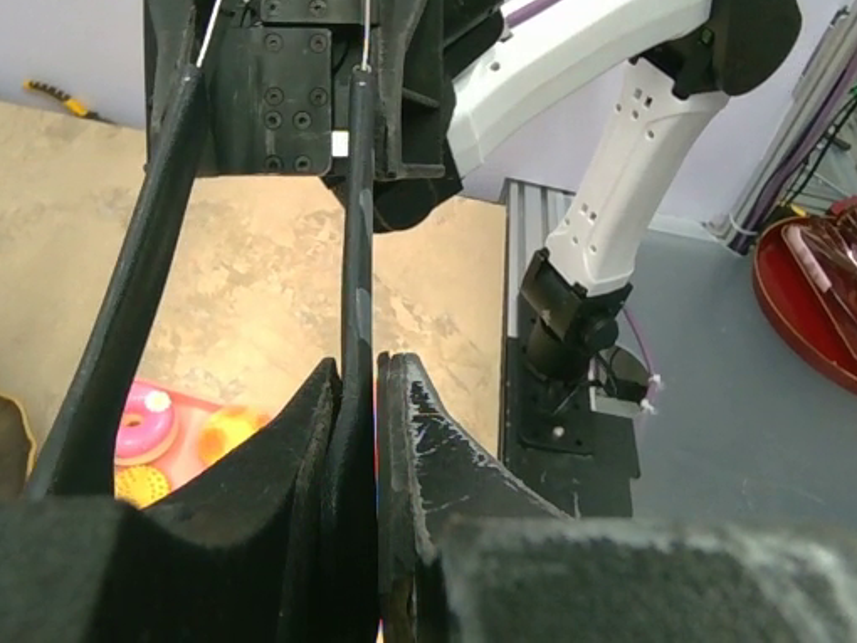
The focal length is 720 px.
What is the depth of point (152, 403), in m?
0.609
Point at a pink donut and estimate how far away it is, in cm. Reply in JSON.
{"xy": [150, 417], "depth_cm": 59.9}
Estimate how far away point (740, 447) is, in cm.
68.5
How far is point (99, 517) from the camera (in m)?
0.033
